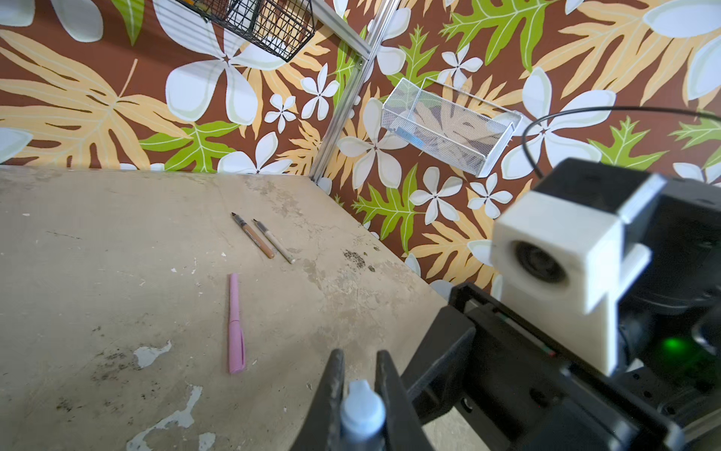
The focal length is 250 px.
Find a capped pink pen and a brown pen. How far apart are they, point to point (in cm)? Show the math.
Capped pink pen: pixel (235, 324), depth ≈ 30.5 cm
Brown pen: pixel (252, 235), depth ≈ 45.4 cm
Gap across the image ≈ 10.2 cm
Depth gap = 45.4 − 30.5 = 14.9 cm
Distance = √(gap across the image² + depth gap²) = √(10.2² + 14.9²) = 18.1 cm
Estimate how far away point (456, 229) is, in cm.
67.4
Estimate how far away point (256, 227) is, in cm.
48.7
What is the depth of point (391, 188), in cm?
76.0
